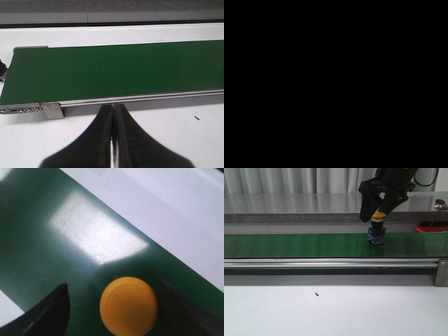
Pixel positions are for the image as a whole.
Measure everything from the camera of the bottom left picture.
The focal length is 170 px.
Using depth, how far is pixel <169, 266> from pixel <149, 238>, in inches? 1.4 in.
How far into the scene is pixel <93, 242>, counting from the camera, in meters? 0.193 m.
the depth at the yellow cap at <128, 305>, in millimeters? 108 mm.
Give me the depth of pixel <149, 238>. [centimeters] 18.9 cm.
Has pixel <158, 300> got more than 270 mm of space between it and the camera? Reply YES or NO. NO.
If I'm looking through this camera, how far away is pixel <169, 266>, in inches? 7.3 in.
